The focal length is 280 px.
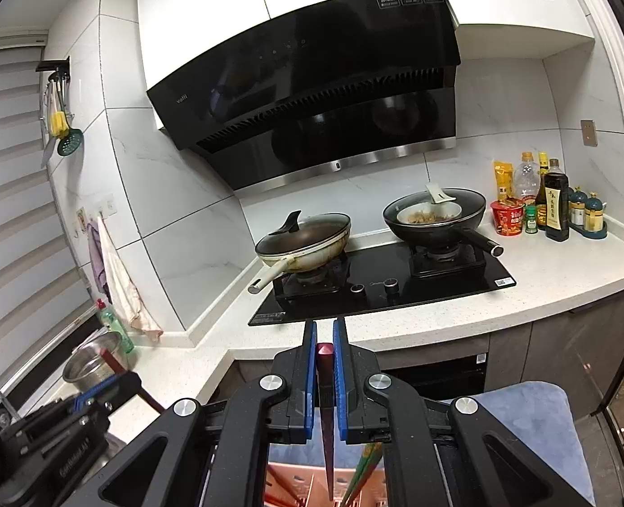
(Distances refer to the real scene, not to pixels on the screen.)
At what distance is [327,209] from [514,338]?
829 millimetres

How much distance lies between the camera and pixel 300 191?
1116mm

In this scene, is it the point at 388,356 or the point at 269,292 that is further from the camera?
the point at 269,292

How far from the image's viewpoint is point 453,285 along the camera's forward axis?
65.7 cm

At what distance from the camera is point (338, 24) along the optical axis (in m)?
0.508

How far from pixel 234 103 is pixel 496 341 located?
3.071 feet

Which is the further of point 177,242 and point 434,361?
point 177,242

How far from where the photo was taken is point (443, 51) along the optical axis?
0.511 m

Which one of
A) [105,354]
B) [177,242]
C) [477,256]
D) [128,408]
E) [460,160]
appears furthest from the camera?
[460,160]

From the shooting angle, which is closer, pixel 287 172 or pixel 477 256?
pixel 477 256

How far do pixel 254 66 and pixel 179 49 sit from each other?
26.6 centimetres

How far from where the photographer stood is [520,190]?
819 mm

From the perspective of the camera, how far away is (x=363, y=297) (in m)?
0.737

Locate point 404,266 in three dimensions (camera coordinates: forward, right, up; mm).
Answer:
(852, 294, -39)

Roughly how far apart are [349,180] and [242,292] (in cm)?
60.0

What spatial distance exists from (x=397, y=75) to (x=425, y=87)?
11.8 cm

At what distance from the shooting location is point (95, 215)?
0.674 meters

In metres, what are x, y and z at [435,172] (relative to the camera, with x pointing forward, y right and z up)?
(0.959, 0.467, 0.312)

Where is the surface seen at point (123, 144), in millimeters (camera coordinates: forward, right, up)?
(614, -536, 309)

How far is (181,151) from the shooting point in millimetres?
861

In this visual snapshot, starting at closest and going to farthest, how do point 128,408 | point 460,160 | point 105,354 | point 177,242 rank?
point 105,354
point 128,408
point 177,242
point 460,160

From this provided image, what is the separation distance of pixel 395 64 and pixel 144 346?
46.89 inches

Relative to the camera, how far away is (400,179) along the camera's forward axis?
100.3 centimetres
